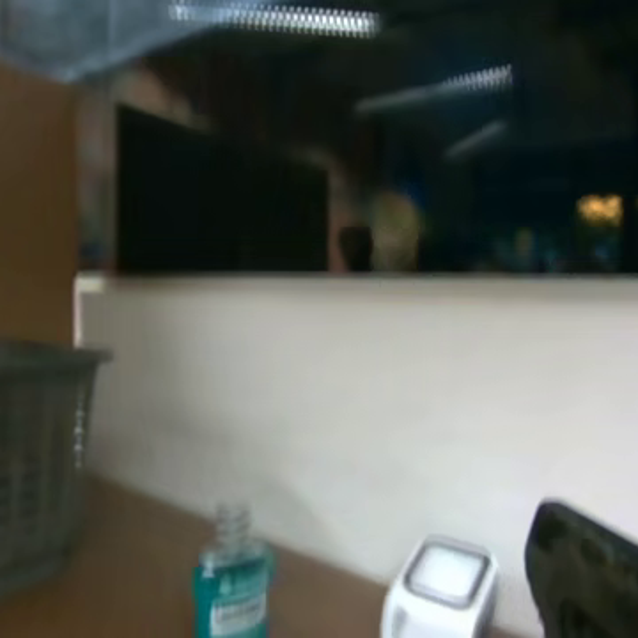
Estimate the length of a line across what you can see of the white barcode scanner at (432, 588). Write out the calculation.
Actual size ≈ 9.9 cm
Opposite edges: (391, 584), (493, 595)
Apparent size = √((493 - 391)² + (595 - 584)²) = 103 px
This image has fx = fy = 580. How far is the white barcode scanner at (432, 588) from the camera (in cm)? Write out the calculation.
Distance from the camera = focal length · actual size / apparent size = 580 · 9.9 / 103 = 55.7 cm
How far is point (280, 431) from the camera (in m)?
0.839
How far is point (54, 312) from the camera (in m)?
1.128
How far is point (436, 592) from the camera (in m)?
0.578
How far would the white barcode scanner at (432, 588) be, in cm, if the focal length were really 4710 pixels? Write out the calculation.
Distance from the camera = focal length · actual size / apparent size = 4710 · 9.9 / 103 = 452.7 cm
